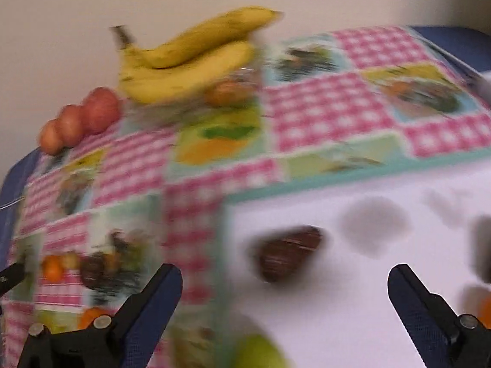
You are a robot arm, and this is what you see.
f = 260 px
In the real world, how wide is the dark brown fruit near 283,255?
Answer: ~27 mm
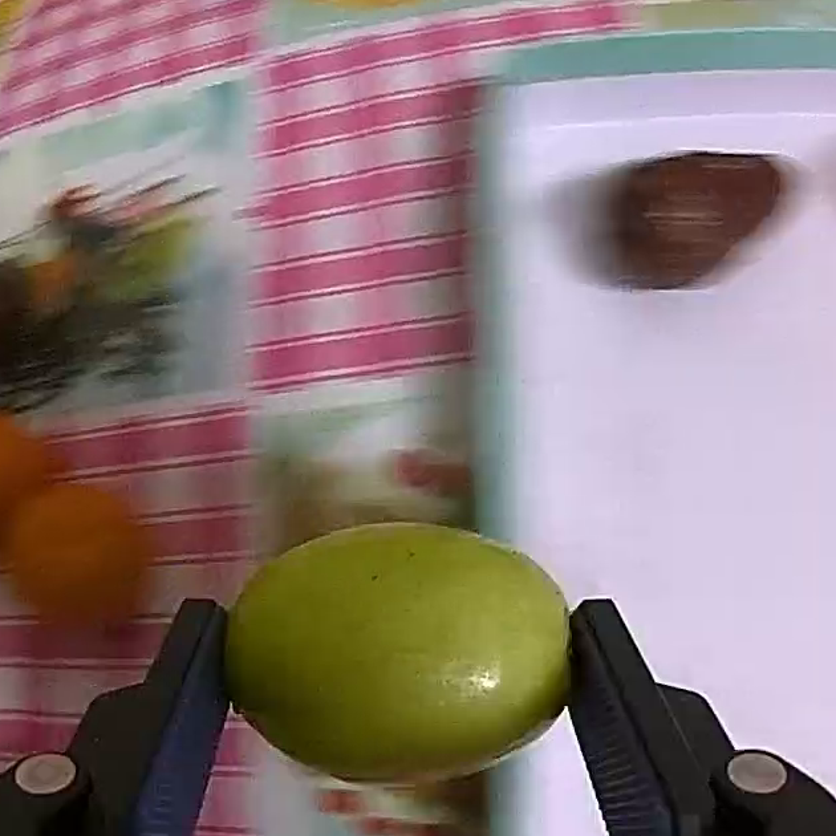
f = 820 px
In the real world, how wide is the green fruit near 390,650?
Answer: ~46 mm
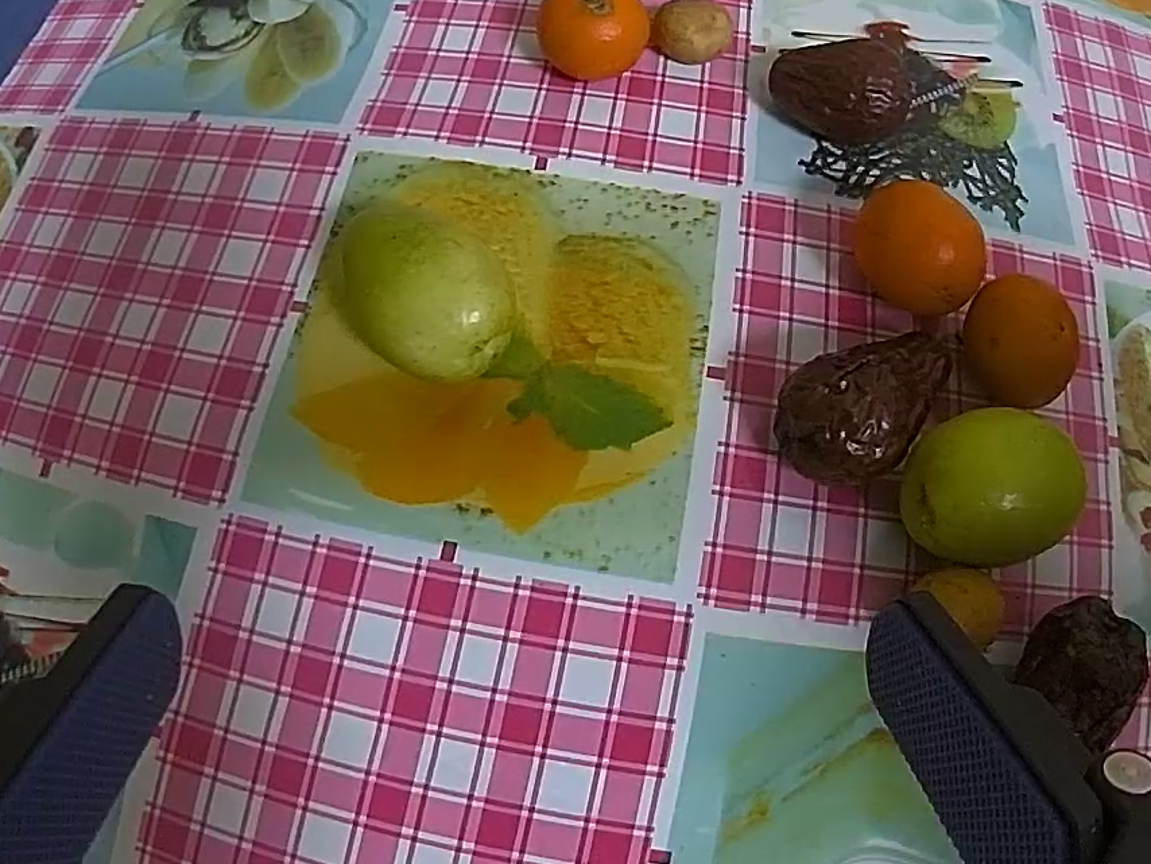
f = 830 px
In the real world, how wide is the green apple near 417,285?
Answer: ~37 mm
